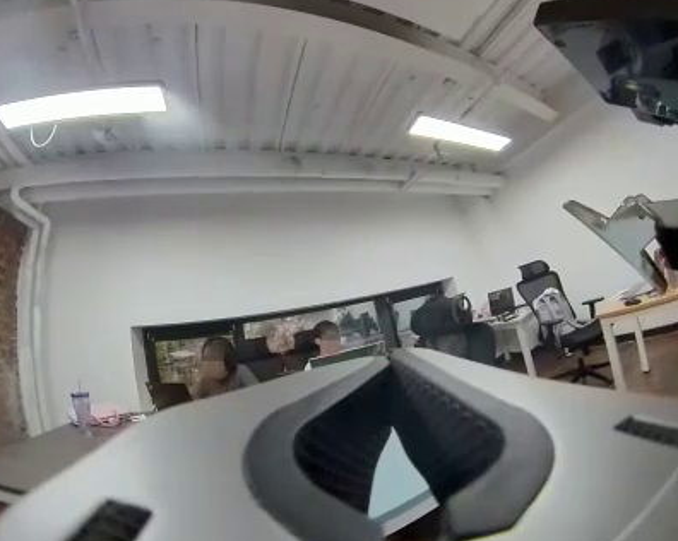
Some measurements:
Between the spot at column 291, row 257 and the spot at column 255, row 154, the one more in the foreground is the spot at column 255, row 154.
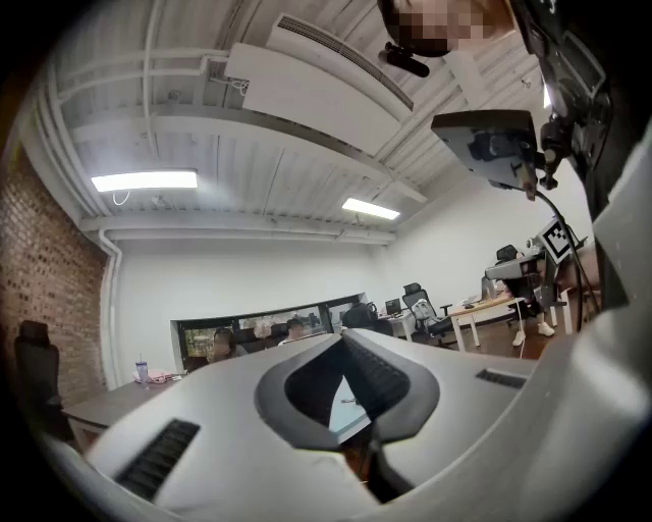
Between the spot at column 299, row 215 and the spot at column 229, row 231, the one more in the foreground is the spot at column 229, row 231.
